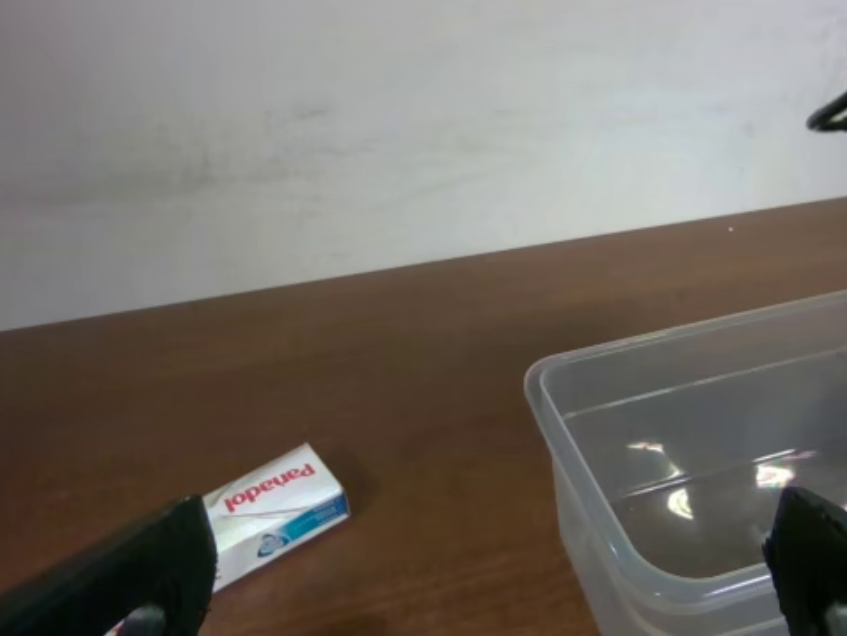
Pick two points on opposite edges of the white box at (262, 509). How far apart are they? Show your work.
Actual size ≈ 4.6 cm
Edges: (244, 476), (285, 551)
Size in pixels = sqrt((285 - 244)^2 + (551 - 476)^2) = 85 px
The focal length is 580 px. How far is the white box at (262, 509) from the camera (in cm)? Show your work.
Distance = focal length * actual size / size in pixels = 580 * 4.6 / 85 = 31.4 cm
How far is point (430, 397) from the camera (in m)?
0.415
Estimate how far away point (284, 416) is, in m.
0.409
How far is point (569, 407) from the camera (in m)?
0.273
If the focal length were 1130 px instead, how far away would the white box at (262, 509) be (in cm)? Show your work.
Distance = focal length * actual size / size in pixels = 1130 * 4.6 / 85 = 61.2 cm
